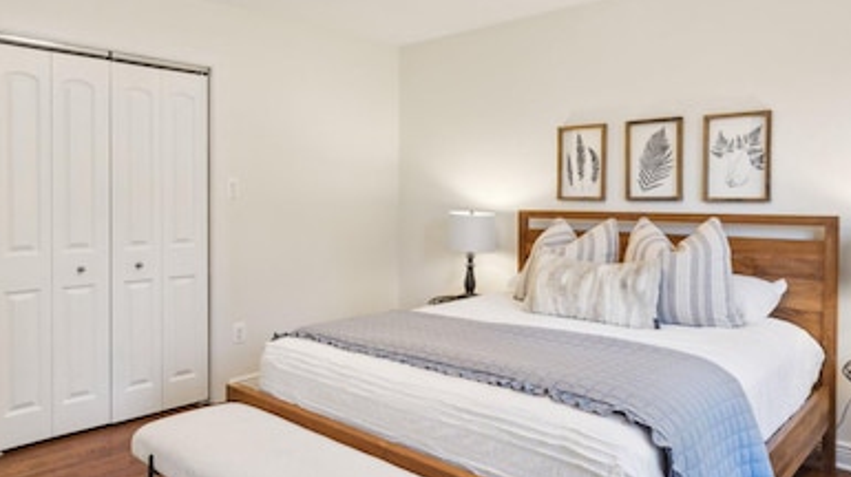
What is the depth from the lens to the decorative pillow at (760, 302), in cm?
282.0
